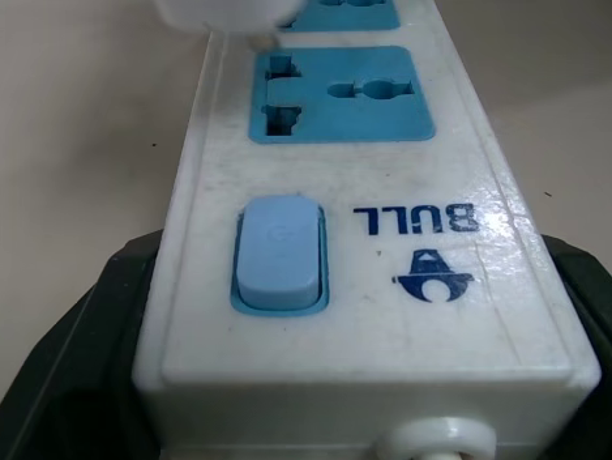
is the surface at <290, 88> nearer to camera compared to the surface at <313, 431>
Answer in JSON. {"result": false}
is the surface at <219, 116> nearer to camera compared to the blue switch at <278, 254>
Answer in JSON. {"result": false}
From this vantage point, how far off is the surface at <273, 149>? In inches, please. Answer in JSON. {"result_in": 3.3}
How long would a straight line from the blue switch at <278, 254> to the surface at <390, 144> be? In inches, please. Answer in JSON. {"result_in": 1.2}
